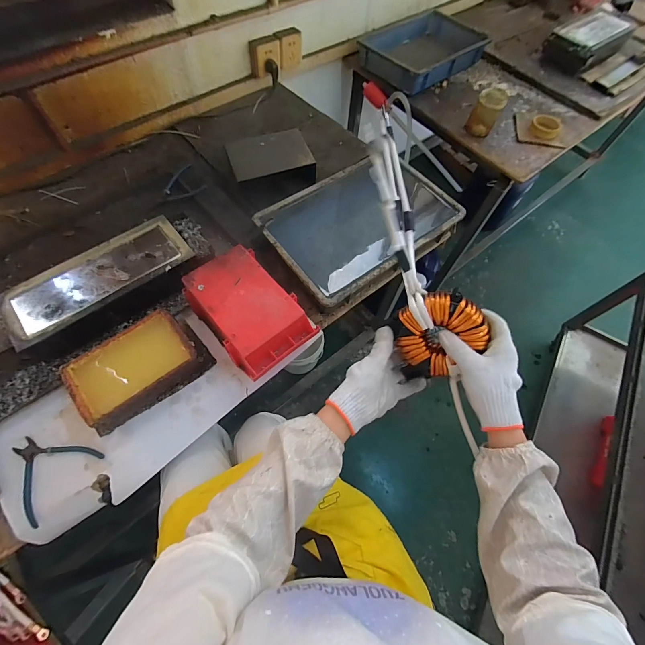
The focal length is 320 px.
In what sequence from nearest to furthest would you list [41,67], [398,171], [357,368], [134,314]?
[357,368]
[398,171]
[134,314]
[41,67]

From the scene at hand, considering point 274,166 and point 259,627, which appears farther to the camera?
point 274,166

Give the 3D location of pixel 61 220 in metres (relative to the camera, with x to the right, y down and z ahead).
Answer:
(-0.643, -0.252, 0.792)

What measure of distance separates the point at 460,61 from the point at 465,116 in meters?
0.27

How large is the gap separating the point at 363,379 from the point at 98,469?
0.49m

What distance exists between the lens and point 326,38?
1153 millimetres

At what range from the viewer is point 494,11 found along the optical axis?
61.46 inches

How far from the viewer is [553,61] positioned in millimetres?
1256

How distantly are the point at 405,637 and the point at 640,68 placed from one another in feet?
6.83

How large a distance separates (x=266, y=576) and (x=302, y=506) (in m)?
0.07

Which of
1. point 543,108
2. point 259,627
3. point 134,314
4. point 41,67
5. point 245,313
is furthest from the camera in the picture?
point 543,108

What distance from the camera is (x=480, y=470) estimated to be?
0.39 m

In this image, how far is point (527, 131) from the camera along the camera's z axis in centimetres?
109.3

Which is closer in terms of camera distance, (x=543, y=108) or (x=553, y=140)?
(x=553, y=140)

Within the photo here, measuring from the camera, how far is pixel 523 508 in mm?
354

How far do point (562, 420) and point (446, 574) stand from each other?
2.400 ft

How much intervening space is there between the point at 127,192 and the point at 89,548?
3.490 feet

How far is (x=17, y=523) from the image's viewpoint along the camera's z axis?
518 millimetres

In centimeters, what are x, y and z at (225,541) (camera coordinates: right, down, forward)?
(-9.5, 21.3, 31.4)

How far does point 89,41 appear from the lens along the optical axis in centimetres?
76.7

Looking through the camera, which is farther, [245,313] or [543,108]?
[543,108]

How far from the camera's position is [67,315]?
0.59 m

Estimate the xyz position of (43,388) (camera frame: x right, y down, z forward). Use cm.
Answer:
(-52.6, 12.5, 60.7)
